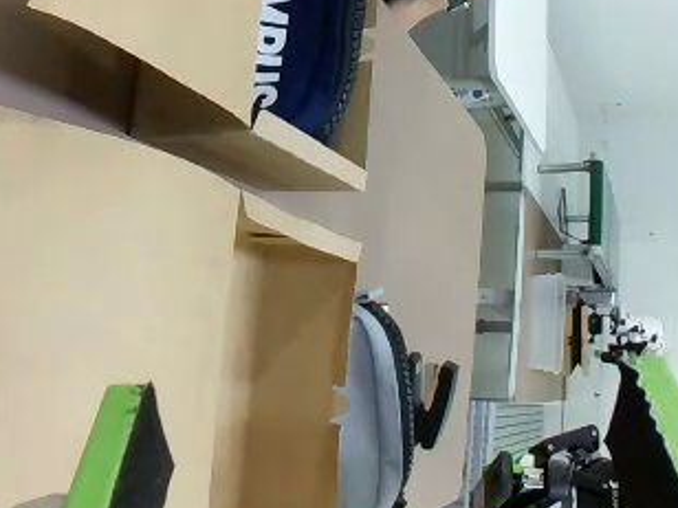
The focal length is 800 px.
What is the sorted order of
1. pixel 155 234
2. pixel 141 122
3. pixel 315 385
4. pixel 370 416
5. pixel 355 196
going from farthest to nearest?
pixel 355 196 → pixel 370 416 → pixel 315 385 → pixel 141 122 → pixel 155 234

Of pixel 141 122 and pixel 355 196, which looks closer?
pixel 141 122

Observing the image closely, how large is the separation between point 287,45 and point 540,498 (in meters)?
0.42

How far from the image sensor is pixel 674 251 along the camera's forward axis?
3.30 metres

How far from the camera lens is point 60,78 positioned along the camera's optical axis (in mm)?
411

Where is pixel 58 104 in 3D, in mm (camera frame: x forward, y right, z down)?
(411, -153, -80)

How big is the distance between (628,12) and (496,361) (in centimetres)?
158.6

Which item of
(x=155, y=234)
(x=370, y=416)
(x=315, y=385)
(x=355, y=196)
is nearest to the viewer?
(x=155, y=234)

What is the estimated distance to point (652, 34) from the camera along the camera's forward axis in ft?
9.81

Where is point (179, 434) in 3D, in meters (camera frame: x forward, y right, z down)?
(0.393, -0.081, 0.092)

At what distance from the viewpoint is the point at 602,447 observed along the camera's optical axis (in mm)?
653

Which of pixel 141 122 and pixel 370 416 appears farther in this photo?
pixel 370 416

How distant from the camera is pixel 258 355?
2.056 ft

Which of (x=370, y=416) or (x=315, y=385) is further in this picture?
(x=370, y=416)

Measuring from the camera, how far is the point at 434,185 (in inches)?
41.30

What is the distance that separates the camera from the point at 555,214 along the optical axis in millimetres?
2374

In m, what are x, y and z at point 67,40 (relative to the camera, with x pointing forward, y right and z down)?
(0.414, -0.151, -0.116)

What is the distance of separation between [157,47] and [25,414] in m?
0.17

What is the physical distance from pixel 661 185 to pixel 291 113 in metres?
3.22

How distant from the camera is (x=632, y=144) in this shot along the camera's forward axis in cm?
351.8

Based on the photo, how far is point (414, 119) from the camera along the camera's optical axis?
971 millimetres

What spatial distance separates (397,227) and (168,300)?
0.56 metres

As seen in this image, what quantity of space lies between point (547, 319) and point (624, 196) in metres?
1.42
